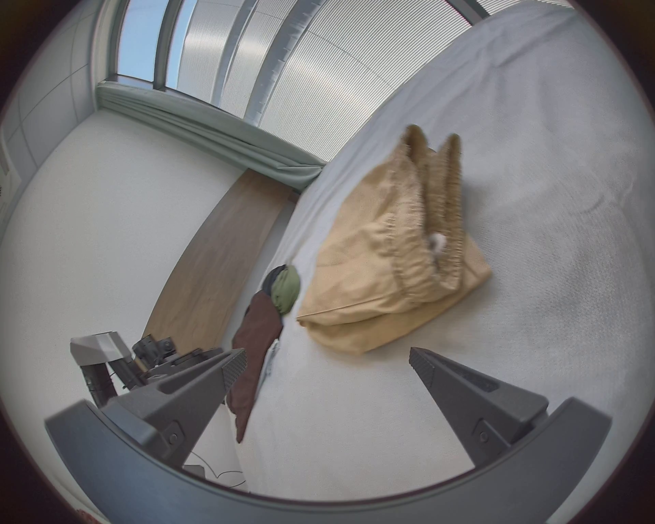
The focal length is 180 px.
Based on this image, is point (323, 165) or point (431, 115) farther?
point (323, 165)

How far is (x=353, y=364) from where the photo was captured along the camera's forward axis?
17.6cm

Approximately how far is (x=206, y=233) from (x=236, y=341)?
737 mm

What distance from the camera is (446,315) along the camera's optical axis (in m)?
0.114

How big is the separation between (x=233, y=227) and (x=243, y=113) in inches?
31.02

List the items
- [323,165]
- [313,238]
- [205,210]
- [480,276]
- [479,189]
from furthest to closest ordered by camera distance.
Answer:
1. [323,165]
2. [205,210]
3. [313,238]
4. [479,189]
5. [480,276]

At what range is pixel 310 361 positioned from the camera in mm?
247

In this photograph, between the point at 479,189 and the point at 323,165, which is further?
the point at 323,165

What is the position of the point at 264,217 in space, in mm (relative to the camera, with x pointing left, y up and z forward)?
(416, 306, 1131)

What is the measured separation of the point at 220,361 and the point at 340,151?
106.1 cm

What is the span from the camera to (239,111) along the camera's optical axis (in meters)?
0.880

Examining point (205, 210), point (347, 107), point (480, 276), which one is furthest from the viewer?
point (205, 210)

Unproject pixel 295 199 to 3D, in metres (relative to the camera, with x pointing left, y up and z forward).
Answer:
(0.241, 0.481, 1.299)

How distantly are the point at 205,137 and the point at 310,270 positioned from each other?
51.42 inches

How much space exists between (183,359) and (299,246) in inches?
17.77

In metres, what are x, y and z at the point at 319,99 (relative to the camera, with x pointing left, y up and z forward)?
(0.039, 0.934, 0.785)

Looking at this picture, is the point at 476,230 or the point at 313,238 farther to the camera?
the point at 313,238

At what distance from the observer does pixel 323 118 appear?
884mm

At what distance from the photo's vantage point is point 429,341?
0.118 m

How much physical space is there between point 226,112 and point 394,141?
4.090 feet

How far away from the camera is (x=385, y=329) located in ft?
0.474

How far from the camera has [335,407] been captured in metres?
0.163

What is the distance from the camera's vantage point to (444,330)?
4.38 inches
